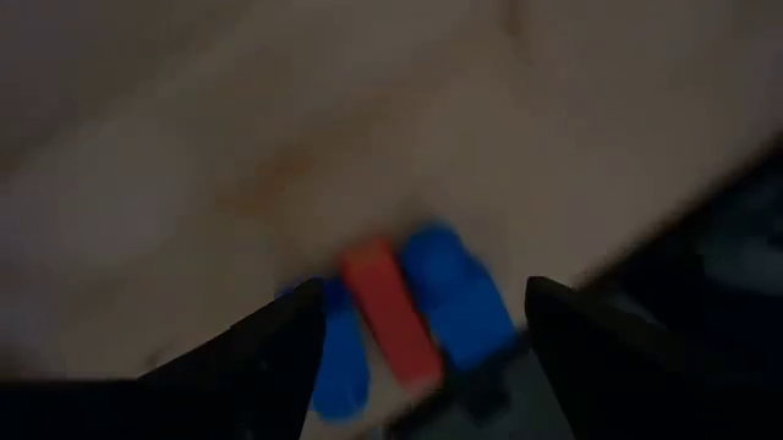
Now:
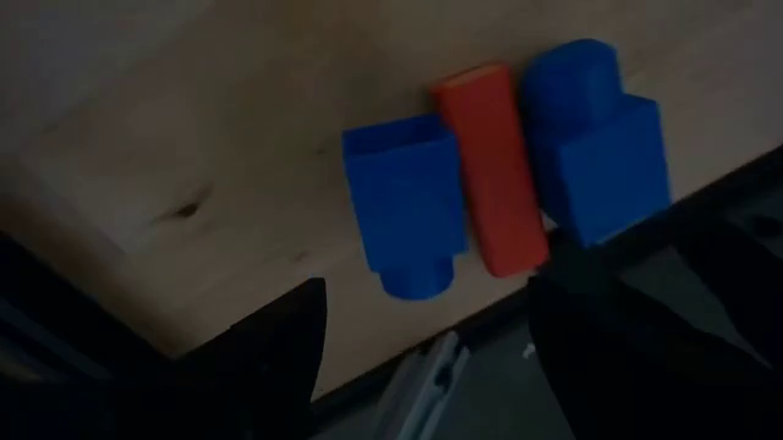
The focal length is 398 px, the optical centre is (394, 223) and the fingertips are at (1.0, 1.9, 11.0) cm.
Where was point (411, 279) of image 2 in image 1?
[338, 402]
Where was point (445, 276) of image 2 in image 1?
[362, 397]
